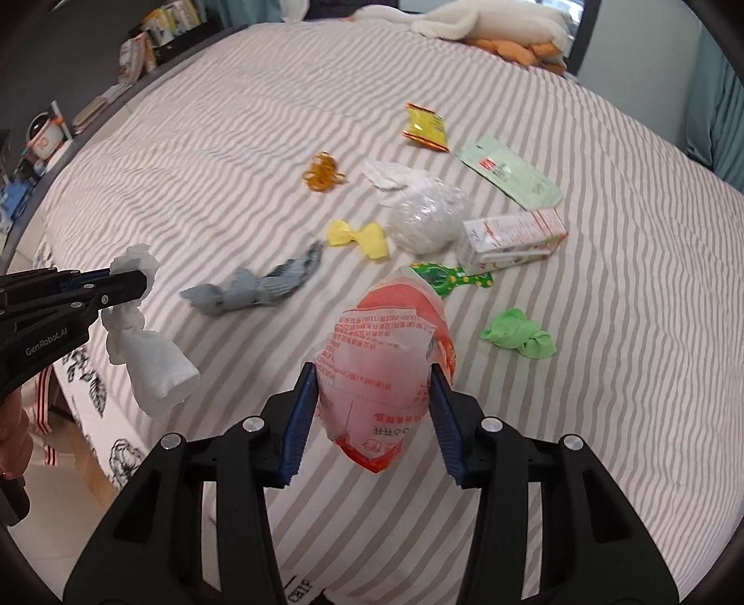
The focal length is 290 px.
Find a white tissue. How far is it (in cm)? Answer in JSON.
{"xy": [161, 374], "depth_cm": 13.8}
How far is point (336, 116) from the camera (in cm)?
39.0
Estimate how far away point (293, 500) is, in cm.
17.8
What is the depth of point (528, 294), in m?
0.271
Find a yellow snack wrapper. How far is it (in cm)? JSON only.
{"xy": [424, 129], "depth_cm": 33.4}
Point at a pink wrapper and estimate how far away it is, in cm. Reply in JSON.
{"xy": [378, 356], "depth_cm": 10.4}
